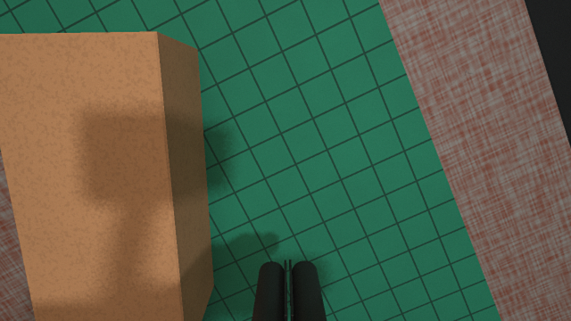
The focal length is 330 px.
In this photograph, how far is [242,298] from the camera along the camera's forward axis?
0.683ft

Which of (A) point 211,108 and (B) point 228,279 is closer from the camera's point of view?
(A) point 211,108

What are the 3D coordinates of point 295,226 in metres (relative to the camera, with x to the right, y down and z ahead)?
(0.006, 0.039, 0.198)

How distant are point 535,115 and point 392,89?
0.083 m

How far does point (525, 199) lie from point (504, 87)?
0.068m

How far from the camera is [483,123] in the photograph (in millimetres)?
188

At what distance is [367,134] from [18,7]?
19.3cm

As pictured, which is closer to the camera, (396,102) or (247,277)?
(396,102)

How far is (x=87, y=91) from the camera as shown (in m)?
0.122

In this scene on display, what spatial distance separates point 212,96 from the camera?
0.181 m

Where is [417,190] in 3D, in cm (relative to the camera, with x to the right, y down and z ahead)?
(7.6, 1.7, 19.4)

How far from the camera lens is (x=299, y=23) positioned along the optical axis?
173 millimetres

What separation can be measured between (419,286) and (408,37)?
0.484 ft

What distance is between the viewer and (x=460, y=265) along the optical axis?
0.204 m

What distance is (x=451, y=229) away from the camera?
19.9 centimetres

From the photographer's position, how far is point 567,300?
8.36 inches
